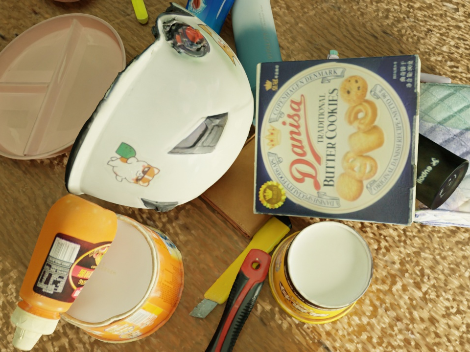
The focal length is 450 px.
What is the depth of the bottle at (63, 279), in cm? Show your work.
Edges: (92, 202), (19, 349)
Actual size ≈ 15.9 cm
Apparent size = √((92 - 19)² + (349 - 202)²) = 164 px
Depth = focal length · actual size / apparent size = 450 · 15.9 / 164 = 43.6 cm
